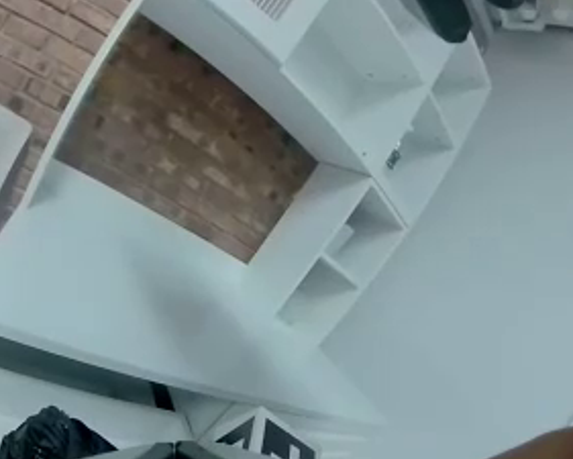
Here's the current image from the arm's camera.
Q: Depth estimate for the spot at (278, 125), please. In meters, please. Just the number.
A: 1.030
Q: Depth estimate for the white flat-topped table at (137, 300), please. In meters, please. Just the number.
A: 0.419
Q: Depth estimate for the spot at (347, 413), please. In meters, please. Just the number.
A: 0.643
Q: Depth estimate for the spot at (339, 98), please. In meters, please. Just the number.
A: 1.033
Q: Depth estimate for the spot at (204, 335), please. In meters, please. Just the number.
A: 0.479
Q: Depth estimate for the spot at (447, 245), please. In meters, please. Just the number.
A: 1.228
